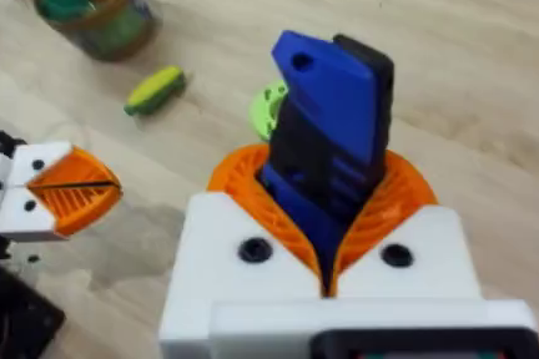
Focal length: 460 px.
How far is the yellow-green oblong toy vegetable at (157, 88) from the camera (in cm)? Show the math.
Actual size ≈ 9.2 cm
Opposite edges: (128, 112), (181, 69)
Size in pixels = √((181 - 128)² + (112 - 69)²) = 68 px
Depth = focal length × actual size / size in pixels = 460 × 9.2 / 68 = 62.2 cm
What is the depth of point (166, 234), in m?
0.554
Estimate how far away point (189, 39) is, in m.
0.689
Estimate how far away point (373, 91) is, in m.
0.164
